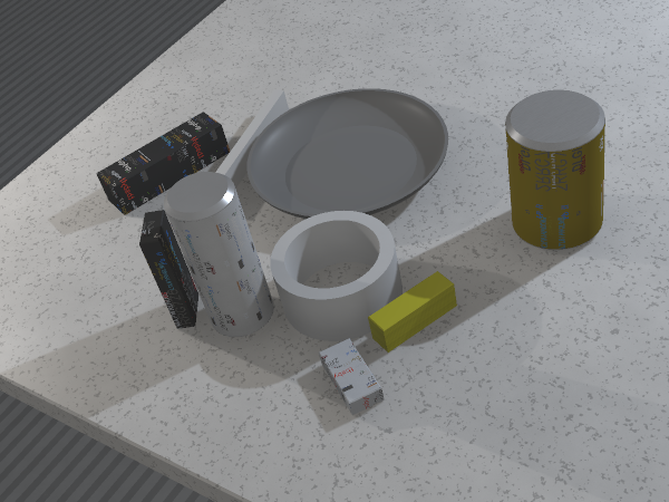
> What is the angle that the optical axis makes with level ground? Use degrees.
43°
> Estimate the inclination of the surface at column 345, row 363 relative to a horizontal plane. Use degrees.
0°
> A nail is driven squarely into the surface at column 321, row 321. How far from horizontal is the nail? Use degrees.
0°
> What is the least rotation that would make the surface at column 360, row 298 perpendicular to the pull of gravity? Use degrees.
90°
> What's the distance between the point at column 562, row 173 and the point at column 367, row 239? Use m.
0.164 m
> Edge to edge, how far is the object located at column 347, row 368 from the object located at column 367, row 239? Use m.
0.012 m
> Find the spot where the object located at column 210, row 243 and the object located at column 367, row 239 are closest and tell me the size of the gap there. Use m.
0.007 m
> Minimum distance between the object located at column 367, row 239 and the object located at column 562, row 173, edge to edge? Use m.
0.103 m
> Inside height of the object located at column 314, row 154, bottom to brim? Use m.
0.021 m
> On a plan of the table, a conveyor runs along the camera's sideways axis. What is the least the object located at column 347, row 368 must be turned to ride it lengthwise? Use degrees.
66°
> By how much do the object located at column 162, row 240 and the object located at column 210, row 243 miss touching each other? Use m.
0.013 m
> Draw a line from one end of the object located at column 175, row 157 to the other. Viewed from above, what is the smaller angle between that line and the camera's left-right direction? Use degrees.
38°
